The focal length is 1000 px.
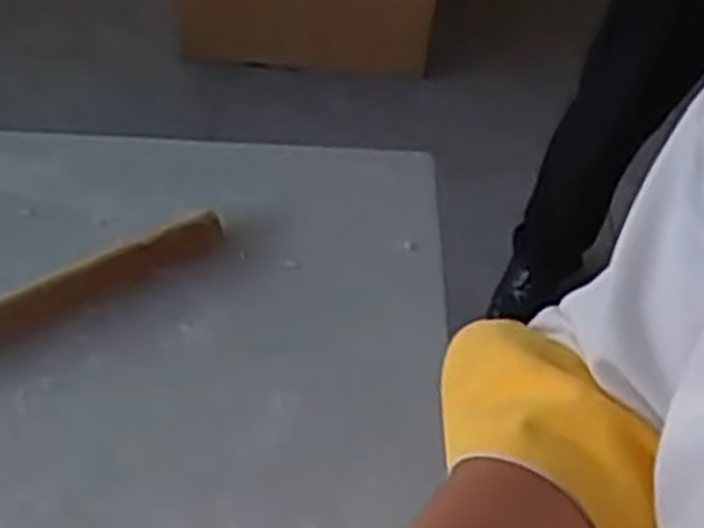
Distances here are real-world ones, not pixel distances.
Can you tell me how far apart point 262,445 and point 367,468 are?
69 millimetres

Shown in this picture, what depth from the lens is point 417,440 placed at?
2.123 ft

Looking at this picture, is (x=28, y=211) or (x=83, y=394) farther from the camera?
(x=28, y=211)

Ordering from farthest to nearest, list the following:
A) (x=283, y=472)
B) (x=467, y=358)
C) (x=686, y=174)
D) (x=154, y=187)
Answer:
(x=154, y=187) > (x=283, y=472) > (x=467, y=358) > (x=686, y=174)

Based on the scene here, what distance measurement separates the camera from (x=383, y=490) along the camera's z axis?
0.623 meters

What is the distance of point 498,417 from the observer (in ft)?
1.226

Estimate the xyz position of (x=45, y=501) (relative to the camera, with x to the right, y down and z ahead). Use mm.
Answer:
(-186, 144, 589)

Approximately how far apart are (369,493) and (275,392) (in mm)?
98

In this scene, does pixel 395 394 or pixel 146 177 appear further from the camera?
pixel 146 177

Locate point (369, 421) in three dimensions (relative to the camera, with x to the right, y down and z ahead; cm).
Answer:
(1.2, 10.6, 66.0)

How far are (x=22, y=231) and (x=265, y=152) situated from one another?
8.04 inches

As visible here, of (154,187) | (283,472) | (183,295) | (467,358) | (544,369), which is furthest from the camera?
(154,187)

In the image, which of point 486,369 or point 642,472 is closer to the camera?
point 642,472

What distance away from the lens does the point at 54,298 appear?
67.1 cm

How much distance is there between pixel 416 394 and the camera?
67.5cm

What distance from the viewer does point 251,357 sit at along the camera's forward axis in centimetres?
69.2

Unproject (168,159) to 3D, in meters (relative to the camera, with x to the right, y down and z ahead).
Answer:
(-0.150, -0.084, 0.812)

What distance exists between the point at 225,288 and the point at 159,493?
179 millimetres

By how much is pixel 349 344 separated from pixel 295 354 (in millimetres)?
40

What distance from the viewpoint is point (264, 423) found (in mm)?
648

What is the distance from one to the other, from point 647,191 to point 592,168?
4.183 ft

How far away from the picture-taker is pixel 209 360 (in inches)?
27.01

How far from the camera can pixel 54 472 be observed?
60.2 cm
